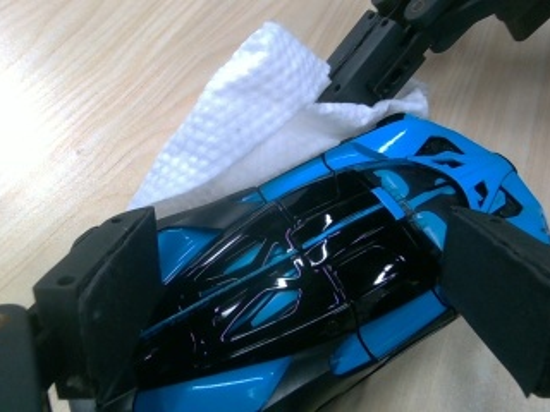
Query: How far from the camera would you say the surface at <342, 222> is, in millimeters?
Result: 101 mm
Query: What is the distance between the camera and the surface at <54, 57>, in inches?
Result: 7.7 in
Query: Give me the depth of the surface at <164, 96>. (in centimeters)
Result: 17.9 cm
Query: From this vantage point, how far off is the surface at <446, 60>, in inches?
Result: 7.7 in
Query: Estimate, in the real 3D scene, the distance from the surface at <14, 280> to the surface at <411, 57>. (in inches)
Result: 6.3 in
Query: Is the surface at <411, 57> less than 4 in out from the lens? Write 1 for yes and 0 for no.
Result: 0
